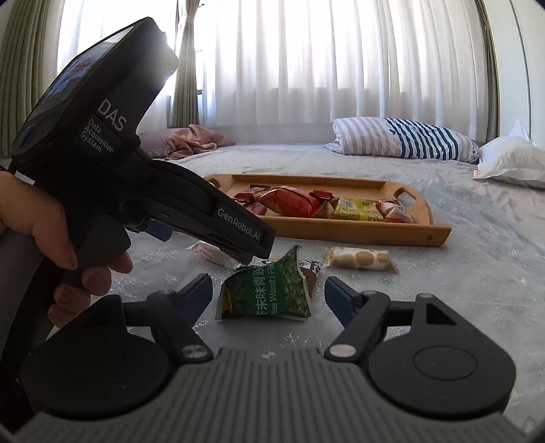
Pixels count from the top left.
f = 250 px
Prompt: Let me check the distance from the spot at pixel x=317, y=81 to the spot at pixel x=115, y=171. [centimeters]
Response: That's roughly 176.8 centimeters.

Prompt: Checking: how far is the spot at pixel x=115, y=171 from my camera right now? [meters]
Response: Its depth is about 0.094 meters.

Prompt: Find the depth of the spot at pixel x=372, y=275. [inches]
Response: 8.4 inches, roughly.

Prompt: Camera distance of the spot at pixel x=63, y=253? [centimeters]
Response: Its depth is about 8.4 centimeters.

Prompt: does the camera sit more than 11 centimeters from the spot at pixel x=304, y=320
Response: Yes

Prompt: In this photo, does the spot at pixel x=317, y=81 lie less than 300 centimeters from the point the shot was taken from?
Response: Yes

